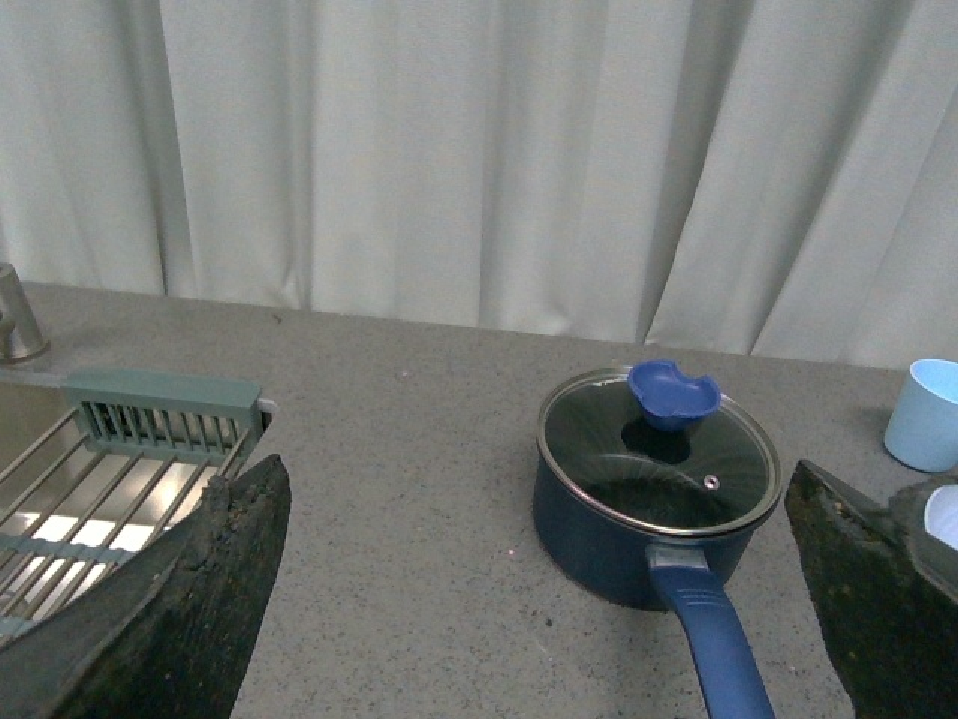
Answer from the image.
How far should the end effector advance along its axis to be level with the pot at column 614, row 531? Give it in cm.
about 19.2 centimetres
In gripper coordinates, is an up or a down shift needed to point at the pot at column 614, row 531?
down
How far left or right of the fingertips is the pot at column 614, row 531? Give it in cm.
right 7.5 centimetres
